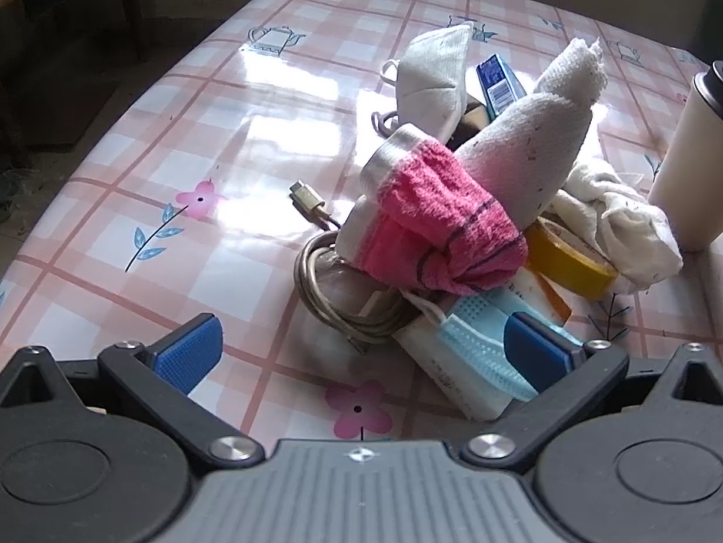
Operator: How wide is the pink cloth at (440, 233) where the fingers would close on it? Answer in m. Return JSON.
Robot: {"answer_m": 0.072}
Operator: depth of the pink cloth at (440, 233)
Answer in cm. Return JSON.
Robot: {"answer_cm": 16.8}
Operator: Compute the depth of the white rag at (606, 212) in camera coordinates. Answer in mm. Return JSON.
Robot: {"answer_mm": 209}
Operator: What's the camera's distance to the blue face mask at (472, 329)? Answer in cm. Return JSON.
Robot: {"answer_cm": 15.5}
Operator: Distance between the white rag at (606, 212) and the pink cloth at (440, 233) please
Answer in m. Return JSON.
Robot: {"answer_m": 0.108}
